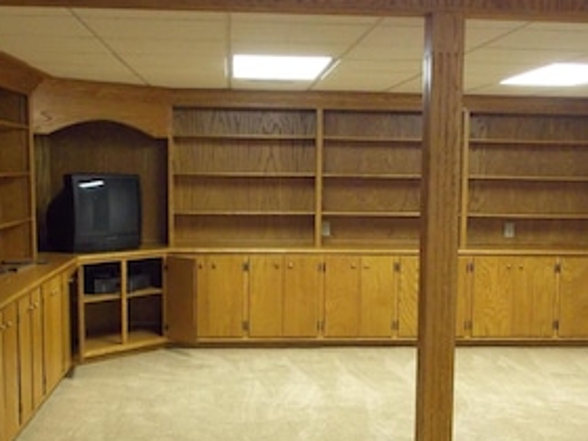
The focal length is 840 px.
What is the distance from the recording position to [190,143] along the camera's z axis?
23.7 ft

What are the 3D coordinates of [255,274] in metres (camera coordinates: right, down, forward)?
(-0.31, 0.44, 6.78)

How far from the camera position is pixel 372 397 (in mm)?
5403

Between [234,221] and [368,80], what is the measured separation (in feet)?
6.39

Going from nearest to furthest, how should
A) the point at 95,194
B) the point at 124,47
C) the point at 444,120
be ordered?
the point at 444,120
the point at 124,47
the point at 95,194

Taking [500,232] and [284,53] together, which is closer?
[284,53]

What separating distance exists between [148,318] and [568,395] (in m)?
3.54

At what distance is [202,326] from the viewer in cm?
675

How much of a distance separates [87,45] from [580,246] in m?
4.74

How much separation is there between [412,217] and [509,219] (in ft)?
2.89

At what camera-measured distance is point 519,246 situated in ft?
24.1

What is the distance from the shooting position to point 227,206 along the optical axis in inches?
287

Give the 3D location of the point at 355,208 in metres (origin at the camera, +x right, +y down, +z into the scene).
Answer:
(0.55, -0.10, 7.41)

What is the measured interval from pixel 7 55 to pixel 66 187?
1432 mm

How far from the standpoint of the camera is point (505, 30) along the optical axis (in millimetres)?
3859

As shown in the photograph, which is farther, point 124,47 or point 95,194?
point 95,194

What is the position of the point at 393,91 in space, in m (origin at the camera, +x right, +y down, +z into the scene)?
(0.81, -1.03, 6.81)

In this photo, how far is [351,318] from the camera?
6.85 meters

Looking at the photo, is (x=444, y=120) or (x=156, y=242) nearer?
(x=444, y=120)

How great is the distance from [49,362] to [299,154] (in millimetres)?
2951

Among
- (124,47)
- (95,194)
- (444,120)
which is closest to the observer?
(444,120)

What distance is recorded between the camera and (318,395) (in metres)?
5.46

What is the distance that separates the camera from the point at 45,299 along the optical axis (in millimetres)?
5206
